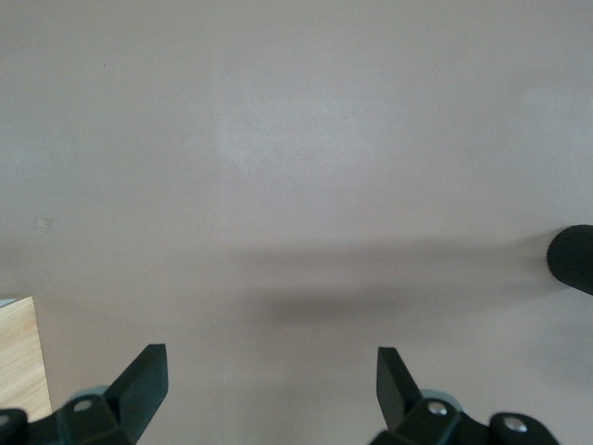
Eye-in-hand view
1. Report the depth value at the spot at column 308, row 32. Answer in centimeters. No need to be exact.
About 51cm.
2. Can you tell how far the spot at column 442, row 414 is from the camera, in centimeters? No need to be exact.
I'd estimate 10cm.
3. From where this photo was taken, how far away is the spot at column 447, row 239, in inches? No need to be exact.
21in or so.
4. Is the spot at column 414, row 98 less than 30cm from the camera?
Nope
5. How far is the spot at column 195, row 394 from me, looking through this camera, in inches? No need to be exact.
The spot at column 195, row 394 sits about 23in away.
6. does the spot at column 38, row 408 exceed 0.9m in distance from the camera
Nope
